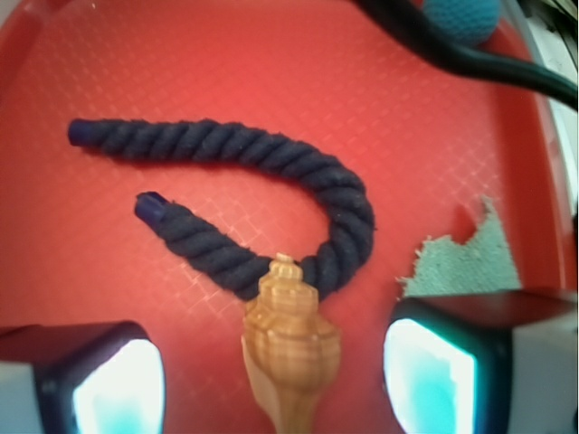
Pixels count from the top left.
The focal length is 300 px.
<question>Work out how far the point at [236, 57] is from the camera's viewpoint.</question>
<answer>15.6 cm</answer>
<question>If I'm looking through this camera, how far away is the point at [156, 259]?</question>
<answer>12.6 cm</answer>
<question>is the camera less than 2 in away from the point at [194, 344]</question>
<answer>Nope</answer>
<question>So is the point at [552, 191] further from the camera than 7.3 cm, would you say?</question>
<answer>Yep</answer>
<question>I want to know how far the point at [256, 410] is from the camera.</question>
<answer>11.2 cm</answer>
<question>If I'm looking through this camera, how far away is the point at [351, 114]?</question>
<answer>14.9 cm</answer>
